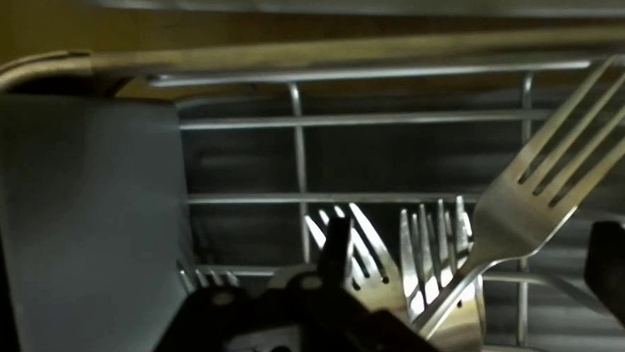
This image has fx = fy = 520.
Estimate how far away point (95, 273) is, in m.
0.136
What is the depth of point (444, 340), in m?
0.200
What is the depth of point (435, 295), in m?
0.198
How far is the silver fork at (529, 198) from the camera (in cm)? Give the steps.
Actual size ≈ 2.7 cm
Edges: (501, 173), (560, 225)
Size in the image = sqrt((560 - 501)^2 + (225 - 173)^2) = 79 px
Distance = focal length * actual size / size in the image = 520 * 2.7 / 79 = 17.8 cm
